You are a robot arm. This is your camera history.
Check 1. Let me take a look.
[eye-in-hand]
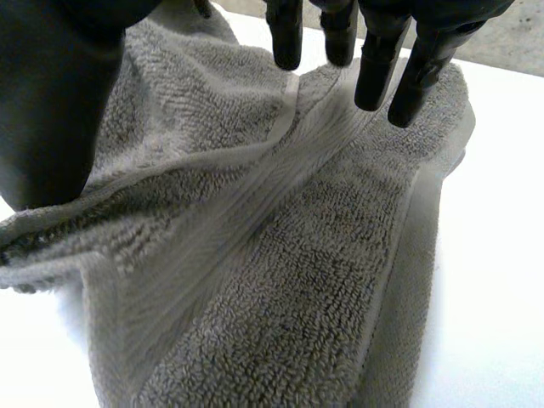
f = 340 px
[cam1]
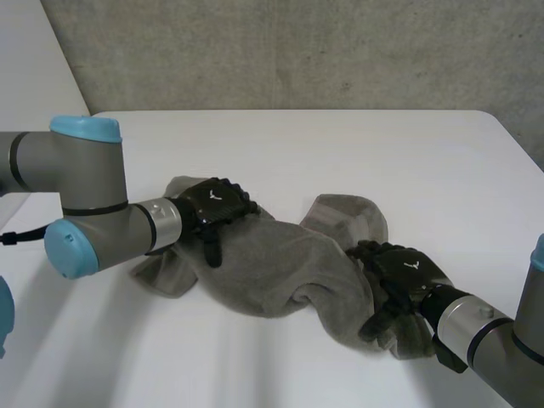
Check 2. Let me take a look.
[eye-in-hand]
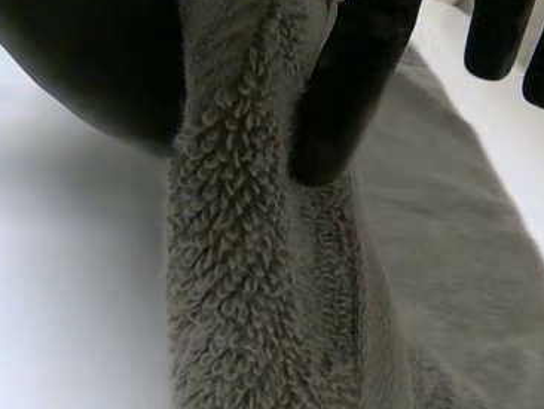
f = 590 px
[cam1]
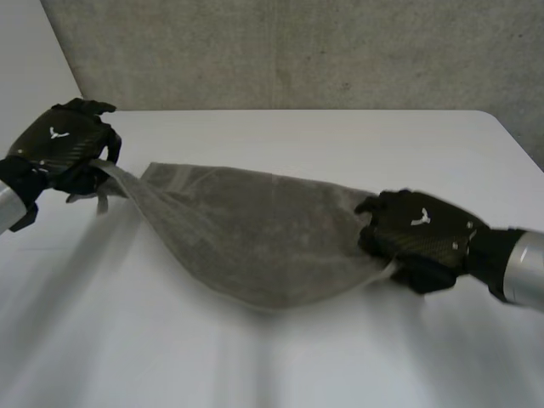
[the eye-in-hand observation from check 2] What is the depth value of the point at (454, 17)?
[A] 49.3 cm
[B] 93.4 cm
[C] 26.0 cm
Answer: B
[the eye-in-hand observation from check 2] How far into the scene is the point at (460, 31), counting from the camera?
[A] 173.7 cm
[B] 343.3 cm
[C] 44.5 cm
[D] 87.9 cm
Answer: D
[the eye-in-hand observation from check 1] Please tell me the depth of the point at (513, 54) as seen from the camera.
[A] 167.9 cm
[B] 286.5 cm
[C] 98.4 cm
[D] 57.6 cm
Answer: D
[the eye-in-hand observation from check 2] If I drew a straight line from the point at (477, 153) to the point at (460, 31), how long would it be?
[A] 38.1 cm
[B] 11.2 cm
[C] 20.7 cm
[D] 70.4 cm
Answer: A
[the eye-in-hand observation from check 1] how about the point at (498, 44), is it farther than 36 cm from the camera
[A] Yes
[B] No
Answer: A
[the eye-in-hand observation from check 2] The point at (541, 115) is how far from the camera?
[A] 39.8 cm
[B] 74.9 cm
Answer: B
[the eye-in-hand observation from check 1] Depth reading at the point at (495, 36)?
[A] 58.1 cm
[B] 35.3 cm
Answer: A
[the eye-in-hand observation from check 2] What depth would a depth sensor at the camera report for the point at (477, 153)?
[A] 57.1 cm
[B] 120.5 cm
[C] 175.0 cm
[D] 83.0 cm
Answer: A
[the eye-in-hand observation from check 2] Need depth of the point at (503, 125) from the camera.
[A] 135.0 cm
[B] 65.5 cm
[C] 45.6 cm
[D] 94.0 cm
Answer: B
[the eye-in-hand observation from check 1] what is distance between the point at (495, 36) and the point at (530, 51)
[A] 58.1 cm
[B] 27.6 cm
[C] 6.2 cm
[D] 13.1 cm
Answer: C
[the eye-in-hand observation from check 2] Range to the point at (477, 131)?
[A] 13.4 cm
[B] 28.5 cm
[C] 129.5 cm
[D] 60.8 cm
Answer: D
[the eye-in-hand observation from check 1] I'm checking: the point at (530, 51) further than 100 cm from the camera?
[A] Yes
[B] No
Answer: B
